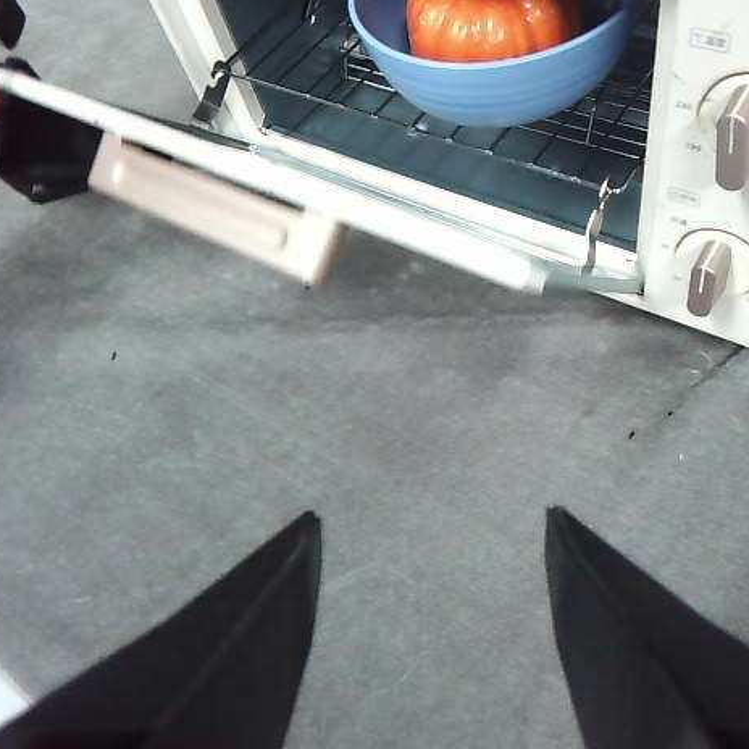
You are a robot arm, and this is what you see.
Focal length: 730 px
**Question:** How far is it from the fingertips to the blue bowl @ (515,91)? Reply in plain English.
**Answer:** From the end effector fingertips to the blue bowl @ (515,91) it is 25.0 cm.

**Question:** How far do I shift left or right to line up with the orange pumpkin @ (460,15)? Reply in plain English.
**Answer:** Seen from the wrist camera, the orange pumpkin @ (460,15) is offset from the fingertips by 1.4 cm to the right.

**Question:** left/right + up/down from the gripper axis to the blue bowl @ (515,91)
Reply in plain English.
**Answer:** The alignment correction needed for the blue bowl @ (515,91) in the gripper's own frame is 3.8 cm to the right and 6.6 cm up.

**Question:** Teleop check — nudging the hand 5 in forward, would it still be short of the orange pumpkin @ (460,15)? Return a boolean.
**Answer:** true

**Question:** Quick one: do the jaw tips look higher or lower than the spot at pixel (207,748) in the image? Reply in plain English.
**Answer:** In the image, the jaw tips appear higher than the spot at pixel (207,748).

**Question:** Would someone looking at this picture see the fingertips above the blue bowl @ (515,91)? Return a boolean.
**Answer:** False.

